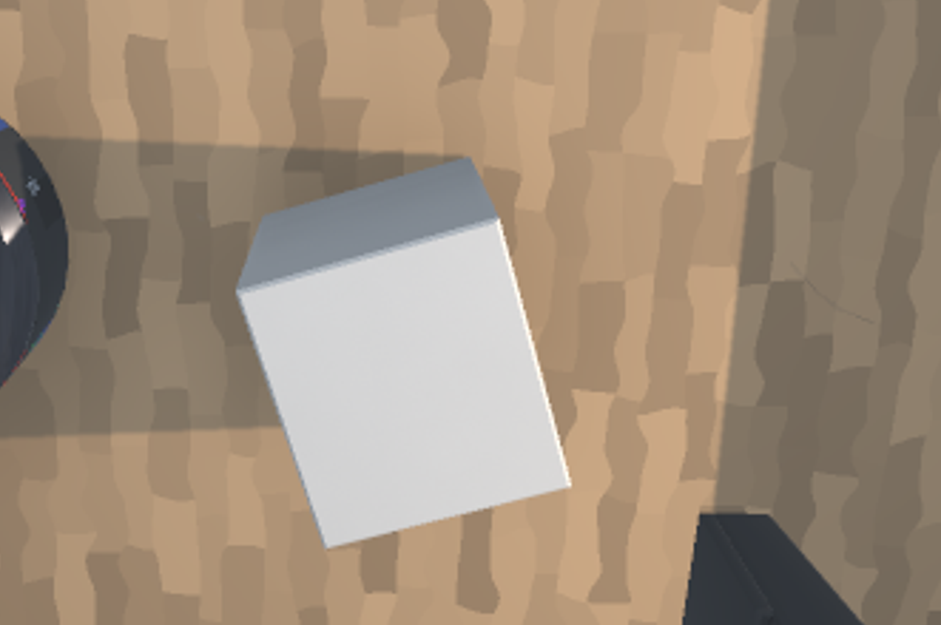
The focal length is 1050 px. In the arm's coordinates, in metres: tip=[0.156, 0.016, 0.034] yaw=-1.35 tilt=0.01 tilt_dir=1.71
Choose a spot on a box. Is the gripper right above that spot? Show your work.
Box: pixel (399, 353)
Spot straight below the gripper: (339, 327)
Error right in the picture ≈ 0.012 m
Error up in the picture ≈ -0.005 m
Picture right, in the arm's axes = (cos(yaw), sin(yaw)) = (cos(-1.35), sin(-1.35)) = (0.219, -0.976)
Picture up, in the arm's axes = (-sin(yaw), cos(yaw)) = (0.976, 0.219)
Move = error right × picture right + error up × picture up = 0.012 × (0.219, -0.976) + (-0.005) × (0.976, 0.219) = (-0.002, -0.013) m
Target = tip + move = (0.156, 0.016) + (-0.002, -0.013) = (0.154, 0.003) m
Length of the move = √((-0.002)² + (-0.013)²) = 0.013 m
Lined up (within 0.02 m)? 0.013 < 0.02, so yes
